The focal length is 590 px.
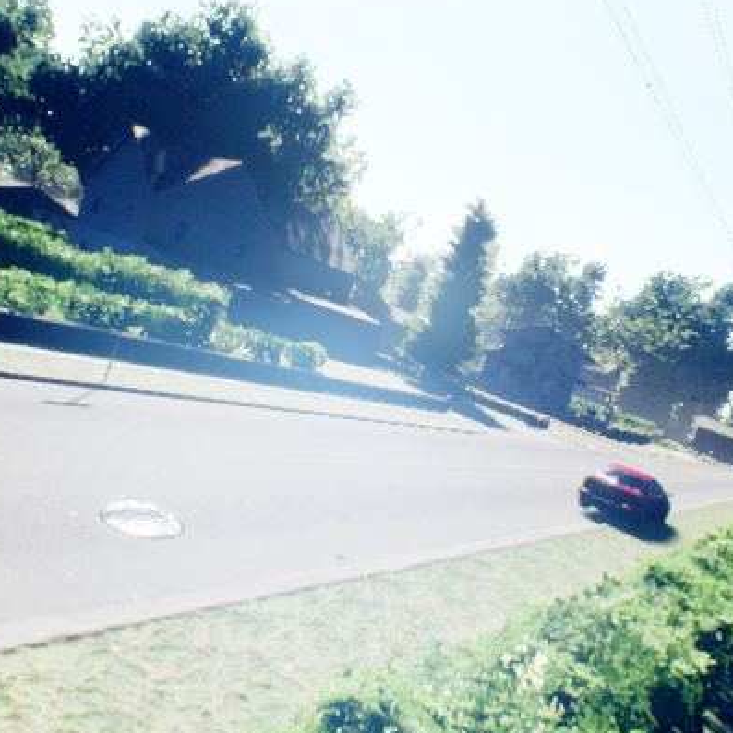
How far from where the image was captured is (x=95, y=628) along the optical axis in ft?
18.6

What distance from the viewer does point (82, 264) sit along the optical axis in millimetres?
26385

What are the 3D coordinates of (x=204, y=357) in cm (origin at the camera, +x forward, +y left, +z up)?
(2041, 551, 39)

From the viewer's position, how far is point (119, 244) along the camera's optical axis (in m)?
40.0

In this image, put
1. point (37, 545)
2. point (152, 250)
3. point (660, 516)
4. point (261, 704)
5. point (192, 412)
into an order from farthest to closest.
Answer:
1. point (152, 250)
2. point (660, 516)
3. point (192, 412)
4. point (37, 545)
5. point (261, 704)

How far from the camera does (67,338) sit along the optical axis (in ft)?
55.6

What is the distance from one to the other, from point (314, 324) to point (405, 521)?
34.0m

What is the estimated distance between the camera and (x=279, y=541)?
9.11 meters

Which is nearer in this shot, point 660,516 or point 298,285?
point 660,516

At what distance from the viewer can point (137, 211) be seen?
128 ft

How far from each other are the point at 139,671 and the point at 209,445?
7561mm

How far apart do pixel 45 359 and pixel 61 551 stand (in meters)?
9.51

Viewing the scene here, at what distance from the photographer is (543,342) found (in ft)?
250

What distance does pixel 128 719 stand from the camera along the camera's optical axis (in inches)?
187

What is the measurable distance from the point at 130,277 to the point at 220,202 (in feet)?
63.6

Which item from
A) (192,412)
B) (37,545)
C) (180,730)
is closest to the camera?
(180,730)

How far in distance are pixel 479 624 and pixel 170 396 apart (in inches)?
414

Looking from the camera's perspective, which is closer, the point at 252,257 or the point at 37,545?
the point at 37,545

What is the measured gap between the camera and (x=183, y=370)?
19.6 m

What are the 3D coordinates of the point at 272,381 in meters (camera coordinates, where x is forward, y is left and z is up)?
(22.96, 3.58, -0.49)

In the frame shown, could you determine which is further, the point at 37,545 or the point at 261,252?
the point at 261,252

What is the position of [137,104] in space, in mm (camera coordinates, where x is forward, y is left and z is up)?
(49863, 19442, 22501)

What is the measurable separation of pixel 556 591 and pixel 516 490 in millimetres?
8170
